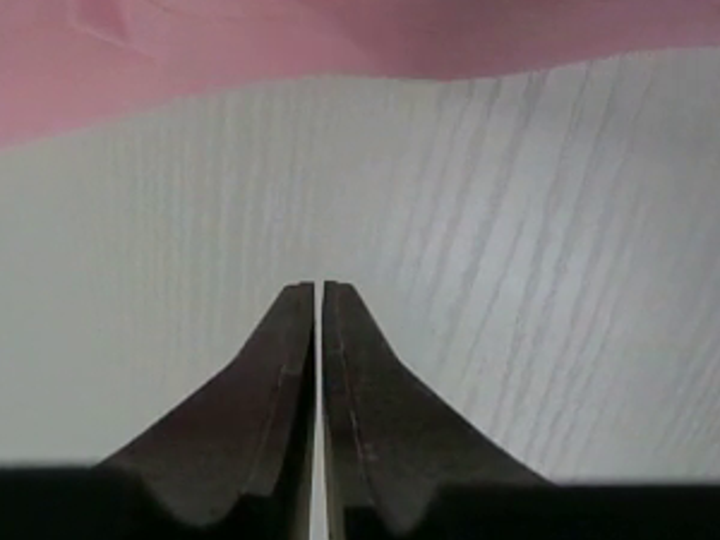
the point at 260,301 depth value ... 26.2 cm
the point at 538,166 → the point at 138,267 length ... 12.4 cm
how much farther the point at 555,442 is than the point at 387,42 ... 7.0 cm
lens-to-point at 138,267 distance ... 27.0 cm
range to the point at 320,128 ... 21.4 cm
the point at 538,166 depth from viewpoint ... 20.3 cm
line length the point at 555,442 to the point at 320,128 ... 11.3 cm
